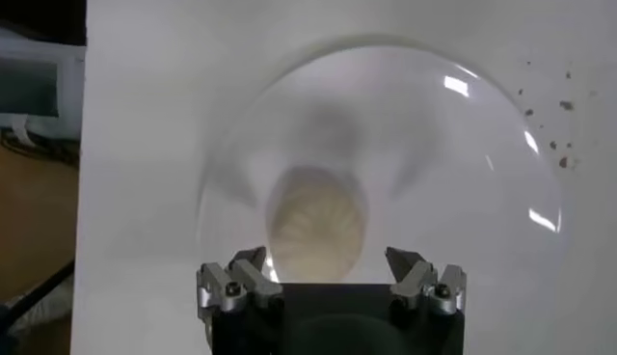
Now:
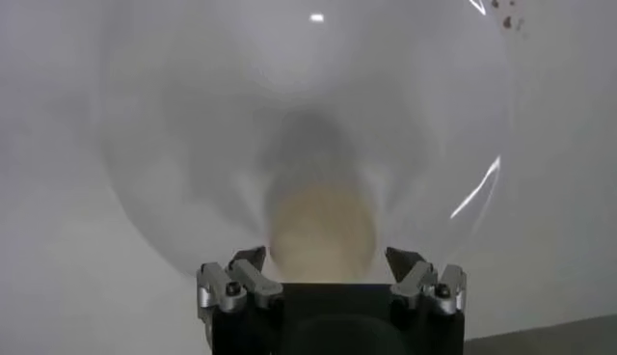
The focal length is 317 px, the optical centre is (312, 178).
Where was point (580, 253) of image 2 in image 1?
out of view
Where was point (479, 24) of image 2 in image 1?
[537, 167]
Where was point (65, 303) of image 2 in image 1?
out of view
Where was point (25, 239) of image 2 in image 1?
[126, 326]
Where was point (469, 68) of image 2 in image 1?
[524, 205]
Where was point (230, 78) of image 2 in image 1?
[311, 202]
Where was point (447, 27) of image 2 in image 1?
[507, 168]
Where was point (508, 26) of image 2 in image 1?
[564, 166]
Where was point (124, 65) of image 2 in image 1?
[227, 190]
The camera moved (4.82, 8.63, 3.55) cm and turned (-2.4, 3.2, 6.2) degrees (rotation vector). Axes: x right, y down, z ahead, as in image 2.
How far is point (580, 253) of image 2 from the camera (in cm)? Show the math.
Match in image 1: out of view, so can't triangulate
Estimated depth ≈ 30.8 cm
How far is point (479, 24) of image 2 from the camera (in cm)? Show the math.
Match in image 1: (537, 167)
Lens distortion: small
With the camera's turn undone = (537, 167) rotated by (2.4, -3.2, -6.2) degrees = (509, 132)
Disparity in y = 132 − 24 = 108 px
Pixels from centre = 132 − 178 = -46 px
Depth = (focal length × move down − pixels from centre × move ahead) / disparity = (317 × 8.63 − (-46) × 3.55) / 108 = (2735.71 − (-163.3)) / 108 = 2899.01 / 108 = 26.8 cm
